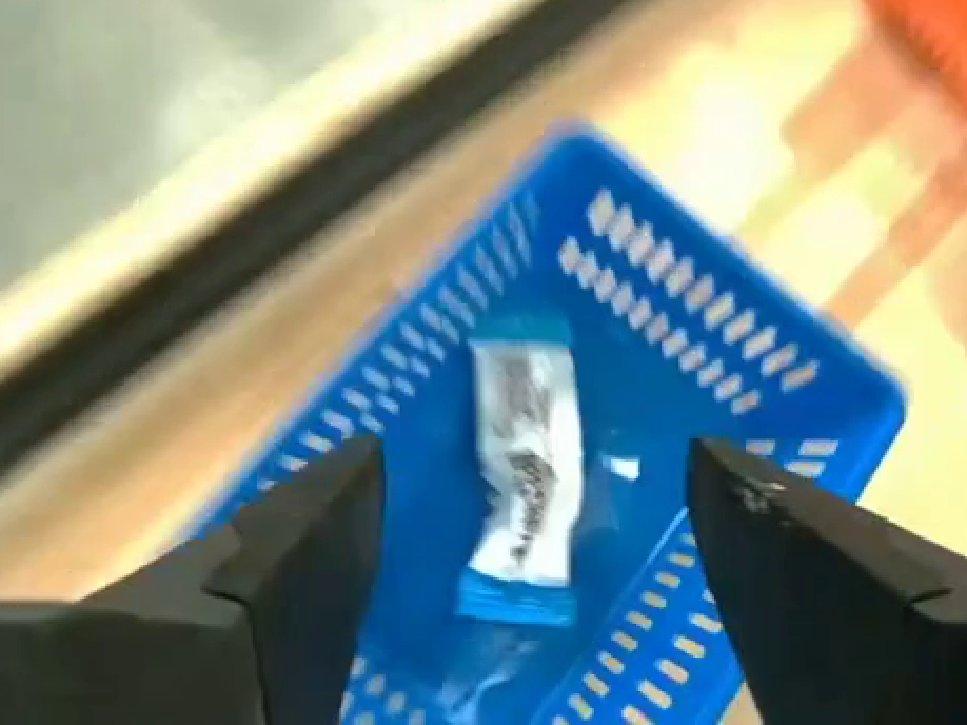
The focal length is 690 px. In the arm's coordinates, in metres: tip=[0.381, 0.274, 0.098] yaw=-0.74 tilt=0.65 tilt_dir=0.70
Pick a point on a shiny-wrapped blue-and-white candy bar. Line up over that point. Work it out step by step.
Shiny-wrapped blue-and-white candy bar: at (525, 479)
Spot straight below the gripper: (481, 512)
Error right in the picture ≈ 0.012 m
Error up in the picture ≈ 0.009 m
Picture right, in the arm's axes = (cos(yaw), sin(yaw)) = (cos(-0.74), sin(-0.74)) = (0.738, -0.674)
Picture up, in the arm's axes = (-sin(yaw), cos(yaw)) = (0.674, 0.738)
Move = error right × picture right + error up × picture up = 0.012 × (0.738, -0.674) + 0.009 × (0.674, 0.738) = (0.015, -0.001) m
New position = tip + move = (0.381, 0.274) + (0.015, -0.001) = (0.396, 0.273) m
Distance to move = √(0.015² + (-0.001)²) = 0.015 m
Lined up before the move (within 0.02 m)? 0.015 < 0.02, so yes
